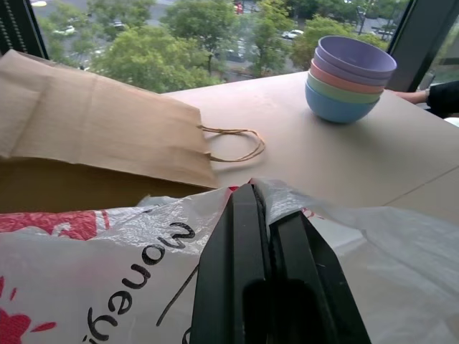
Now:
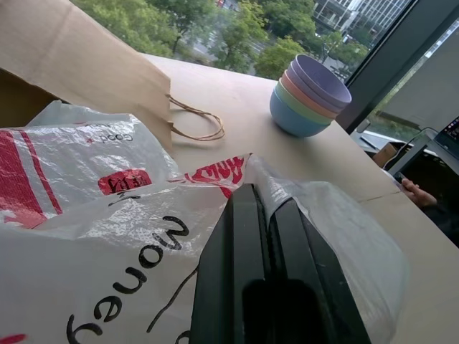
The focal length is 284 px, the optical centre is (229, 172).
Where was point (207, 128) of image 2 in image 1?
[247, 146]
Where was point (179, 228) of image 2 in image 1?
moved
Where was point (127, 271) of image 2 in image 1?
moved
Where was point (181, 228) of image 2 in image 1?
moved
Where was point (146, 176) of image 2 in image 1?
hidden
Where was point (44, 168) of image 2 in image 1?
hidden
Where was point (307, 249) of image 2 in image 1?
on the gripper
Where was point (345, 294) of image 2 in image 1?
on the gripper
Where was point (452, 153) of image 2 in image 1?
out of view
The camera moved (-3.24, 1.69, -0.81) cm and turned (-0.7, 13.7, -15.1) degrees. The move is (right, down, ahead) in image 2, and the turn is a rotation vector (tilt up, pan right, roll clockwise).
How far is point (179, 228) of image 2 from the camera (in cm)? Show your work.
In image 1: it moved, so can't triangulate
Depth: about 10.8 cm
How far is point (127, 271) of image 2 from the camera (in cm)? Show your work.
In image 1: it moved, so can't triangulate
Depth: about 9.5 cm
